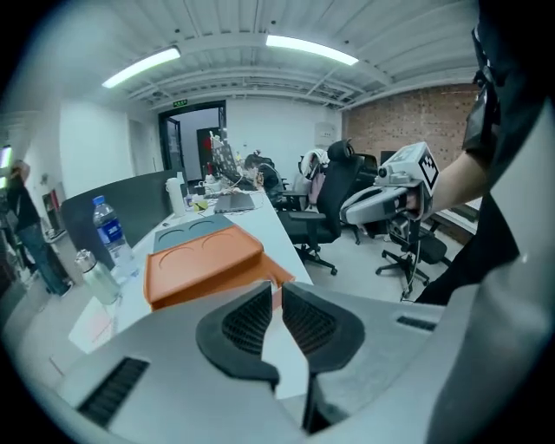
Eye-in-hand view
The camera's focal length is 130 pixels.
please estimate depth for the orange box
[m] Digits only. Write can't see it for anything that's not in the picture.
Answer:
0.23
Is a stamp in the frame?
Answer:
No.
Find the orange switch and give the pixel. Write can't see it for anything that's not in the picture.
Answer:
can't see it
